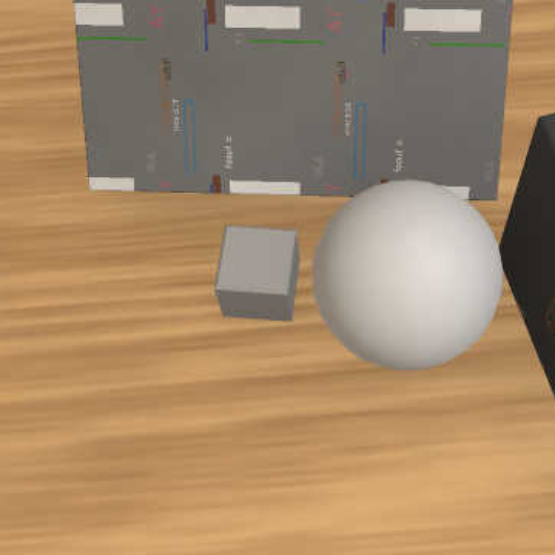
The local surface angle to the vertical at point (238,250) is 90 degrees.
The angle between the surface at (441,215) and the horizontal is 22 degrees.
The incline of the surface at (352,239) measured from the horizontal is 36 degrees.
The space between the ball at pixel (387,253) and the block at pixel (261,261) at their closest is 0.008 m.
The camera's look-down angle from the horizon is 64 degrees.
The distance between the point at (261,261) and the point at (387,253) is 0.052 m.
